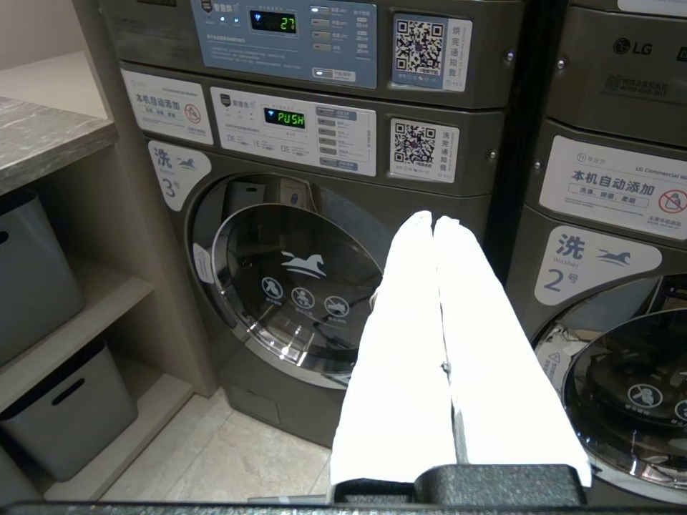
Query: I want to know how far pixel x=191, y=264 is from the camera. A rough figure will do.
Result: It's about 108 cm away.
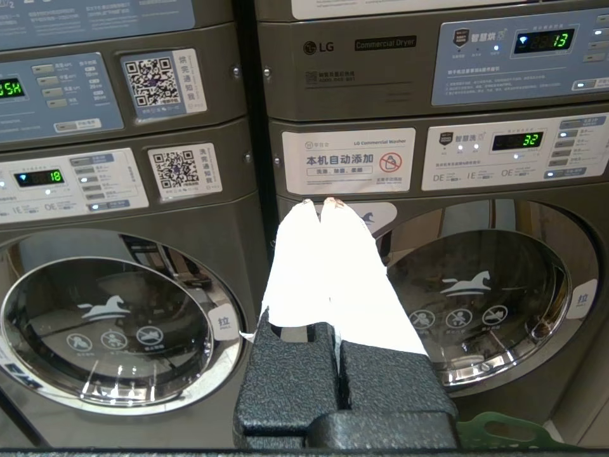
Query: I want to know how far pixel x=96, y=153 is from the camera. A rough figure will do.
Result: It's about 60 cm away.
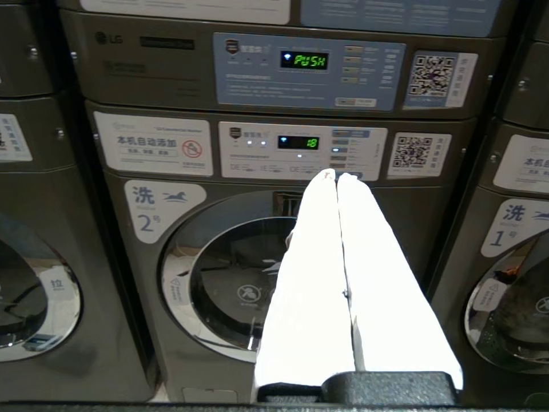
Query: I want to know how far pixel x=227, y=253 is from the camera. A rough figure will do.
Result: It's about 80 cm away.
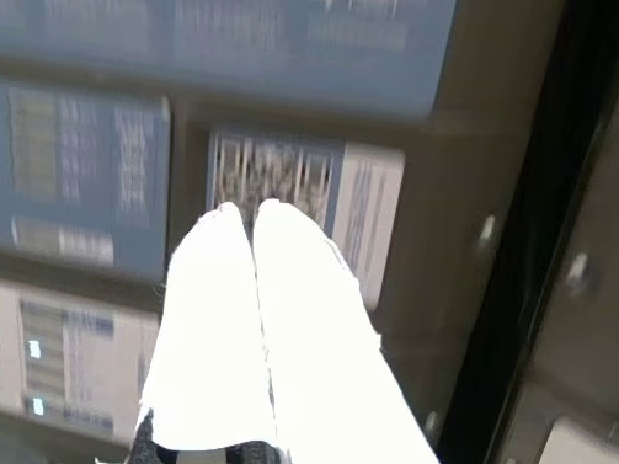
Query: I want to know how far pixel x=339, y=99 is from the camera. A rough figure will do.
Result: It's about 39 cm away.
